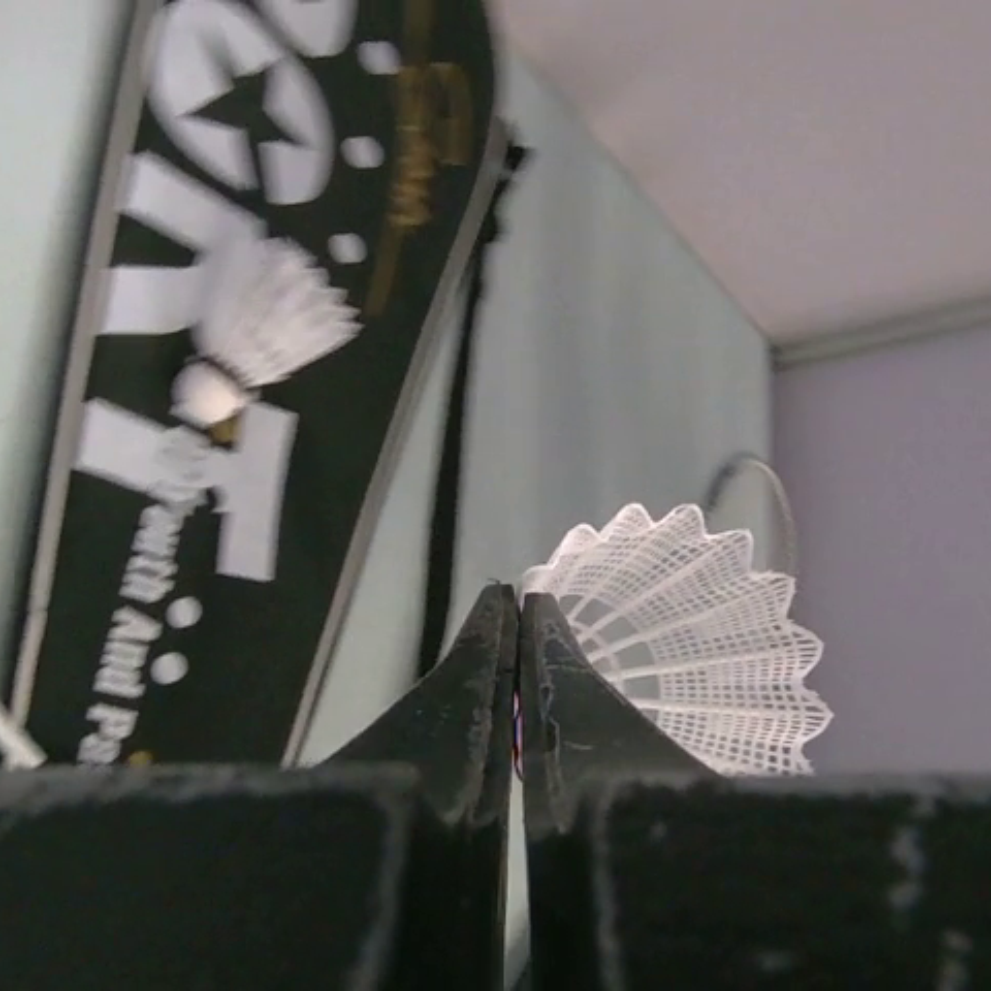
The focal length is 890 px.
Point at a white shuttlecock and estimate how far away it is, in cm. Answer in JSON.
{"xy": [279, 318], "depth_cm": 43.9}
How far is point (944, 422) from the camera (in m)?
0.958
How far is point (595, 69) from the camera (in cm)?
71.2
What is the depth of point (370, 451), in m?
0.477
